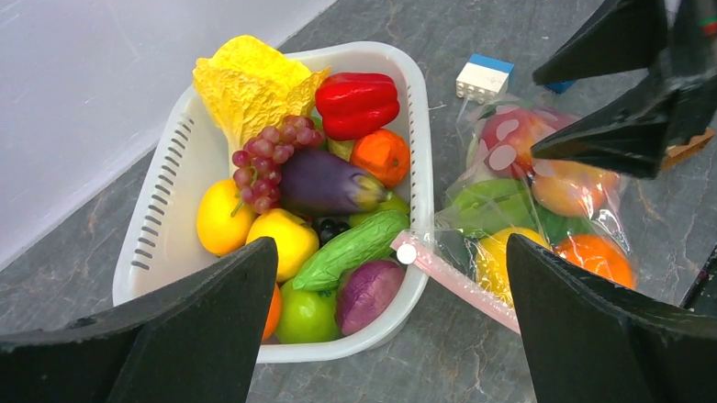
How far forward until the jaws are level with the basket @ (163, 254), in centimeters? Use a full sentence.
In the gripper's forward direction, the gap from the tips to the basket @ (163, 254) measures 12.5 centimeters.
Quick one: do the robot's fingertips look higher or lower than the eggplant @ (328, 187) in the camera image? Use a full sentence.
In the camera image, the robot's fingertips appear lower than the eggplant @ (328, 187).
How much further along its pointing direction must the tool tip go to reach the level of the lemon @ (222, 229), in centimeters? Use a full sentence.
Along the gripper's pointing direction, the lemon @ (222, 229) lies ahead of the fingertips by 16.1 centimeters.
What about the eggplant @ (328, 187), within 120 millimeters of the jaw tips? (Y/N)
N.
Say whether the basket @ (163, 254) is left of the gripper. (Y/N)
Y.
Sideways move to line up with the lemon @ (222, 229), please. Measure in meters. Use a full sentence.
The lateral move that lines the hand up with the lemon @ (222, 229) is 0.181 meters to the left.
